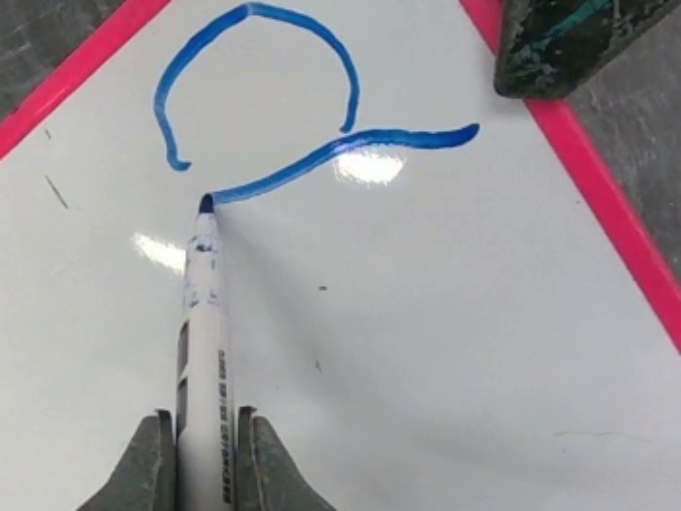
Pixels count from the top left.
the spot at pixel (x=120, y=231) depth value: 18.3 cm.
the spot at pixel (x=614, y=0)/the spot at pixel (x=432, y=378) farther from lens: The spot at pixel (x=432, y=378).
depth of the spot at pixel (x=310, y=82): 16.4 cm.
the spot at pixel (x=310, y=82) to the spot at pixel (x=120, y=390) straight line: 8.5 cm.
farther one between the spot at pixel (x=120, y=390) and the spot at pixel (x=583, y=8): The spot at pixel (x=120, y=390).
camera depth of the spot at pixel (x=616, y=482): 17.4 cm.
